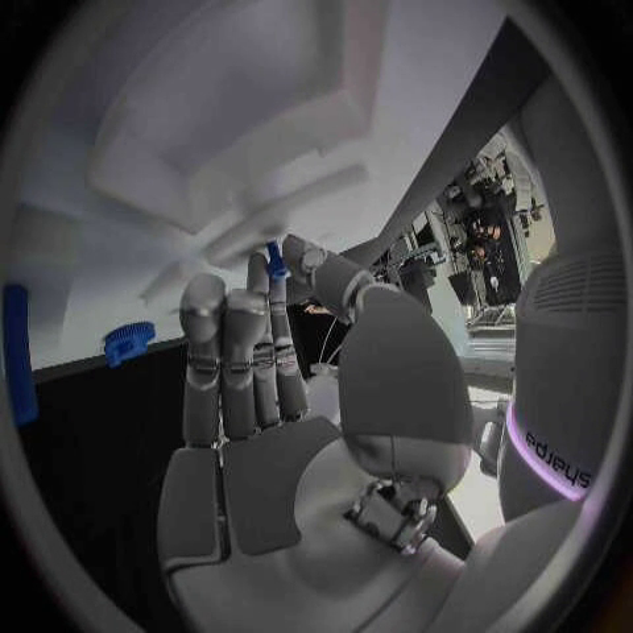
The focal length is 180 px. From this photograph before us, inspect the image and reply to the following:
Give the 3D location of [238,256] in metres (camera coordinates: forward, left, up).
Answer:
(0.118, 0.054, 0.034)

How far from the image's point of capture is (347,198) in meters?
0.112

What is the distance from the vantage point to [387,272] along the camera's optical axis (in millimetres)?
1155

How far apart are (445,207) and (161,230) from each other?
8.794 feet

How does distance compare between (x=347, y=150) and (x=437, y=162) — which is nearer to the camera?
(x=347, y=150)

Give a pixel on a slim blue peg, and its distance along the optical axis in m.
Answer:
[274, 259], 0.117 m

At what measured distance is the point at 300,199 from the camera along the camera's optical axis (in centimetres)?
9.3

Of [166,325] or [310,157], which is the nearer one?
[310,157]

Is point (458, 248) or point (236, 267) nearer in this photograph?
point (236, 267)

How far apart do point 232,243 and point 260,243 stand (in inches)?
0.87

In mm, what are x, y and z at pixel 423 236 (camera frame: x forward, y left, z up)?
(1315, -963, 547)

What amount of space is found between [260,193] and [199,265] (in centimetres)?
6.9

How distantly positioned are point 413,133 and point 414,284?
1.329 meters

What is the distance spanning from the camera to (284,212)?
0.316 ft

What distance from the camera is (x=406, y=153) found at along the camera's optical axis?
8.3 centimetres

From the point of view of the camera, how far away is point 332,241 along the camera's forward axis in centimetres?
18.6

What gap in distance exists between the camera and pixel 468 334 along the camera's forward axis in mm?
2948

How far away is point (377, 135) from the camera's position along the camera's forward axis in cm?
6.5
